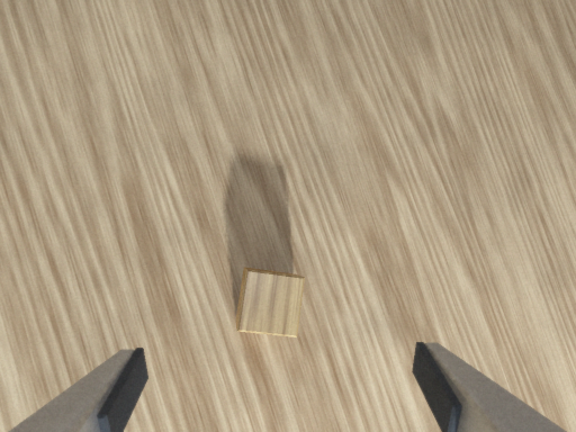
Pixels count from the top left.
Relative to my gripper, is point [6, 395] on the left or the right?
Left
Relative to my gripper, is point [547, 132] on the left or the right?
Right
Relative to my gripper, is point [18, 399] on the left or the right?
Left
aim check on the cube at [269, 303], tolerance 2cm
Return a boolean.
False
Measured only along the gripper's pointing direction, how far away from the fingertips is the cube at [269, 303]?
3.7in
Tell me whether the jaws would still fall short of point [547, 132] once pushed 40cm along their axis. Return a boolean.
False
